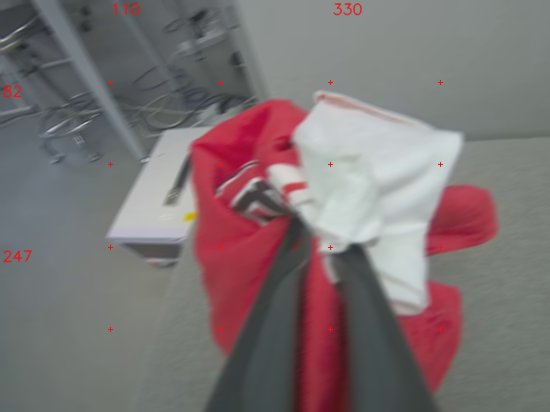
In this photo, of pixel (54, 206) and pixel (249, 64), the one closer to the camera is pixel (249, 64).
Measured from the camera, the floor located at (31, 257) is 949 millimetres away.
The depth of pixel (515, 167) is 268 millimetres.
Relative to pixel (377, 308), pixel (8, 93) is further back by 1530 millimetres.
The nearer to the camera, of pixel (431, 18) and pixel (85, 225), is pixel (431, 18).
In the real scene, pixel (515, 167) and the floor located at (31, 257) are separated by 1245 millimetres, point to point.
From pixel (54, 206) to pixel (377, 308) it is 1266 millimetres.
